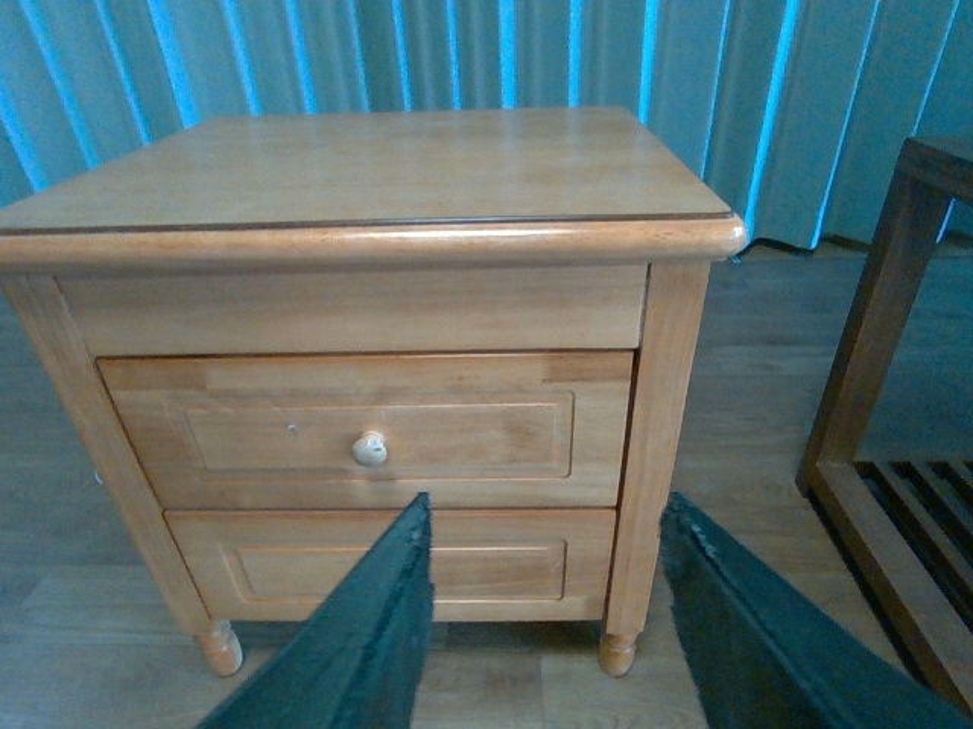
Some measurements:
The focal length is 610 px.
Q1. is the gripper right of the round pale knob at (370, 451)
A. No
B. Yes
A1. B

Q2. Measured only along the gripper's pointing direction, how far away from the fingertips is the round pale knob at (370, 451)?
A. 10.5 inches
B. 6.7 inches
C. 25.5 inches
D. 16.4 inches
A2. A

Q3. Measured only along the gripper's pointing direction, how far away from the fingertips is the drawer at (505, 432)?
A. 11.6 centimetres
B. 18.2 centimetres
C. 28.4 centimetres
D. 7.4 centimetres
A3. C

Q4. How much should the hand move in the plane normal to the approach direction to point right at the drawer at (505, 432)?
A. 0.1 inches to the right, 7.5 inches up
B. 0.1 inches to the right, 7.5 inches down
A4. B

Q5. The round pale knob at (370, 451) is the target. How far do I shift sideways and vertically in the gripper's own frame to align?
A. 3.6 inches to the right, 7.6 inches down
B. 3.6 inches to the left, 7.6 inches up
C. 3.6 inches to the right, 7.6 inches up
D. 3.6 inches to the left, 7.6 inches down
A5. D

